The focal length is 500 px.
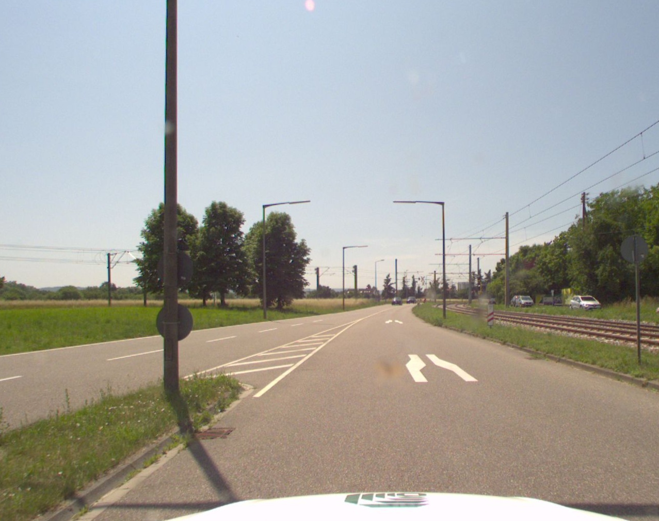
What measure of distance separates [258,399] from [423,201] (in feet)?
101

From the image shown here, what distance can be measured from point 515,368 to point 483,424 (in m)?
5.55

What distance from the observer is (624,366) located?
31.0ft

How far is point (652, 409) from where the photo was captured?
21.0 feet

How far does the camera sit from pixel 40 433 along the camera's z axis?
5574 millimetres

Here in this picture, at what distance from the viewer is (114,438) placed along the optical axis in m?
5.25

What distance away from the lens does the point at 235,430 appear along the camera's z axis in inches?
244

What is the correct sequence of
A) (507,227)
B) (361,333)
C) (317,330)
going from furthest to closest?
(507,227) > (317,330) > (361,333)

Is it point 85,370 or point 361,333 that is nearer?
point 85,370

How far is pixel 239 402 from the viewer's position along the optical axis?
26.0 ft

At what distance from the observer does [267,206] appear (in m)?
39.5

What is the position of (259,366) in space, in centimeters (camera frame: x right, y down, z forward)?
(-164, 258, 1228)

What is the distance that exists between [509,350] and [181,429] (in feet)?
39.0

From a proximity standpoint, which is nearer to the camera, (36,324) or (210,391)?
(210,391)

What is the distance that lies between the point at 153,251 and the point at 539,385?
5017 cm

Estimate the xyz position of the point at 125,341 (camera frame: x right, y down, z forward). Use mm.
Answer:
(-7650, 3112, 19846)

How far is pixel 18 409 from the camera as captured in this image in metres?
7.99

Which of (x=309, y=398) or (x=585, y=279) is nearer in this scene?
(x=309, y=398)

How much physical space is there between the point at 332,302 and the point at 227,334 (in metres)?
51.7

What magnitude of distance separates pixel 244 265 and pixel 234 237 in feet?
11.4

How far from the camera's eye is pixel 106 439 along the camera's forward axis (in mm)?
5321

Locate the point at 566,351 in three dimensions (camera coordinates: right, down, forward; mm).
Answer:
(6188, 2326, 12242)

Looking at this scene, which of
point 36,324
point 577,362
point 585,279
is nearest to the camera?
point 577,362
